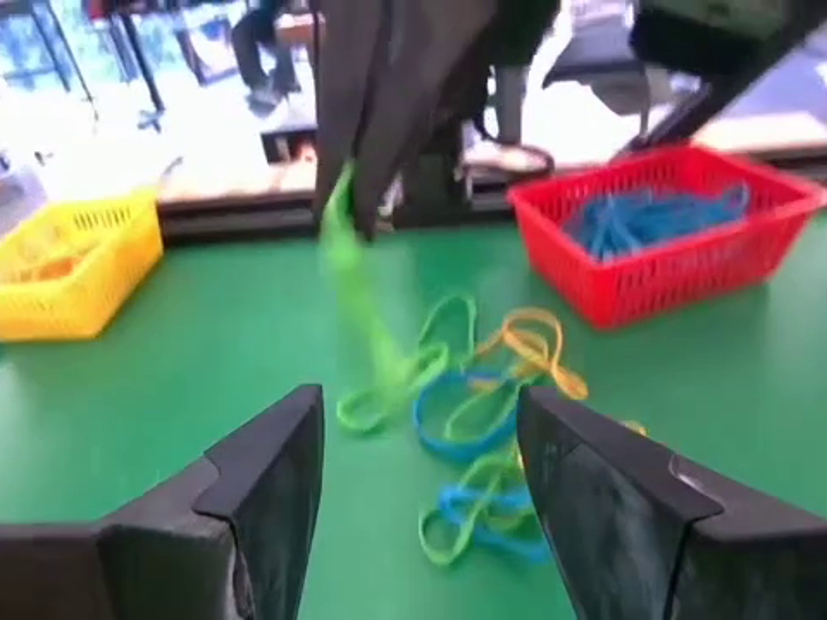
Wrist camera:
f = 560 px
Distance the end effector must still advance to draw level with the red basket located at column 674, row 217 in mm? About 263 millimeters
